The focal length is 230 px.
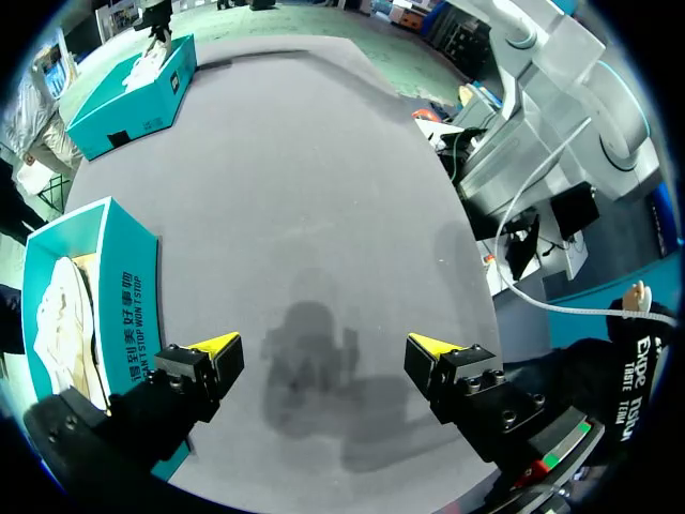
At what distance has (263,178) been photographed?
0.368 meters

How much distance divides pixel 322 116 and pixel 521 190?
2.115 feet

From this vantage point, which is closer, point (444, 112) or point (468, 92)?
point (468, 92)

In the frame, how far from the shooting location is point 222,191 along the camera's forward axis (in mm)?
345

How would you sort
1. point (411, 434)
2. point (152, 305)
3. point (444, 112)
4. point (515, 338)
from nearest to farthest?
point (152, 305) → point (411, 434) → point (515, 338) → point (444, 112)

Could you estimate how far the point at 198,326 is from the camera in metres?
0.276

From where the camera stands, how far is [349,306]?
33.4 centimetres

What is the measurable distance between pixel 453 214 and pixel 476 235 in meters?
0.455

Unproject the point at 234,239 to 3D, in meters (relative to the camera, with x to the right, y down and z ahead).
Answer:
(-0.155, -0.026, 0.327)

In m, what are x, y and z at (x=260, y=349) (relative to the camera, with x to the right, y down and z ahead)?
(-0.105, 0.131, 0.288)

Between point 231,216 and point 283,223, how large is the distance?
87 mm

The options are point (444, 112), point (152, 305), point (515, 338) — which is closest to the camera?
point (152, 305)

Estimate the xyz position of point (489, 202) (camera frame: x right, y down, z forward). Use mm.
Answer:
(579, -201, 690)

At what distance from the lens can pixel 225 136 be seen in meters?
0.380

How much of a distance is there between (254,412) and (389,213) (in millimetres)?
399

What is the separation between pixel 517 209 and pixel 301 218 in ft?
2.556

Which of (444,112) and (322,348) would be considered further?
(444,112)

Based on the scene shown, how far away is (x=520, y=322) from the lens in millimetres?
1317

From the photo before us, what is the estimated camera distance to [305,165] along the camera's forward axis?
15.50 inches

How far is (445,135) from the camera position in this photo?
2.775 feet

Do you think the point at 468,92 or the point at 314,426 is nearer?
the point at 314,426

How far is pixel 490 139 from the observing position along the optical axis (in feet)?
2.016

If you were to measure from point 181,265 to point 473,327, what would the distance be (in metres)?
0.531
